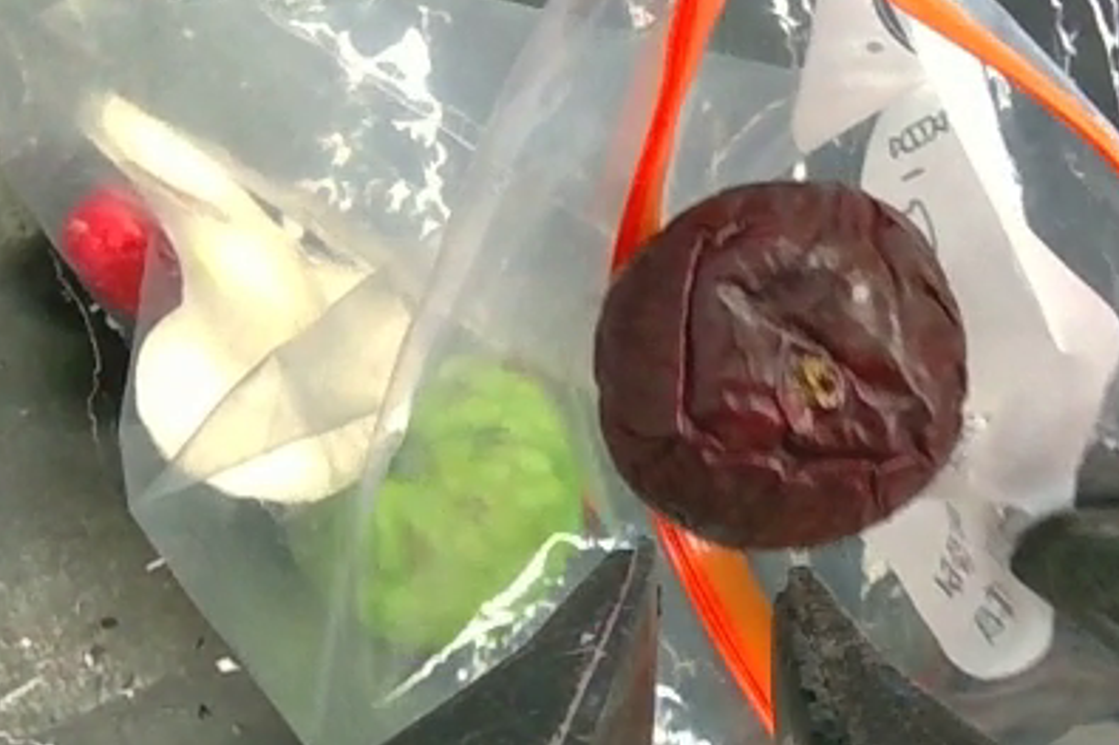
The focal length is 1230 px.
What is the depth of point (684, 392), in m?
0.152
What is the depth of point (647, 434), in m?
0.155
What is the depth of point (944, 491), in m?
0.169
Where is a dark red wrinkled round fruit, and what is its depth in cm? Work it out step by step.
Pixel: (777, 321)
Edge pixels: (596, 365), (964, 365)
Apparent size = 964 - 596 = 368 px
Real size ≈ 4.7 cm
Depth = focal length · real size / apparent size = 1230 · 4.7 / 368 = 15.7 cm
